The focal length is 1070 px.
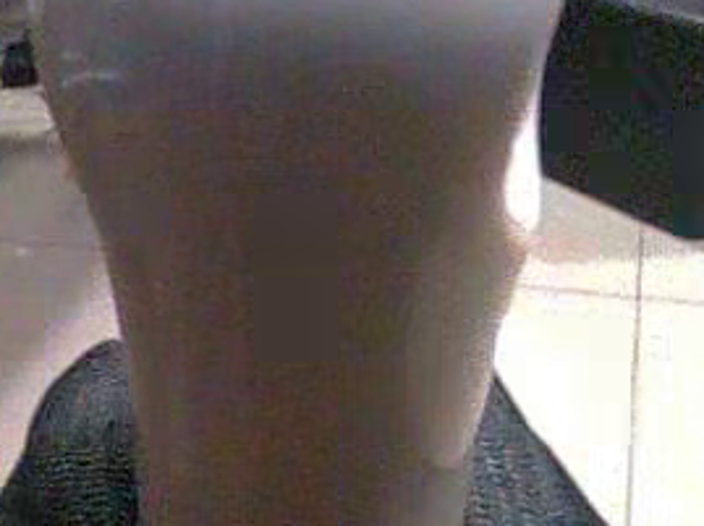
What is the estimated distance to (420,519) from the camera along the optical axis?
0.185 ft

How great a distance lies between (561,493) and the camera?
0.071 metres

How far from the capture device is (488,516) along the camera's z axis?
66 millimetres

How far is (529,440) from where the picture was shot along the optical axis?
2.96 inches
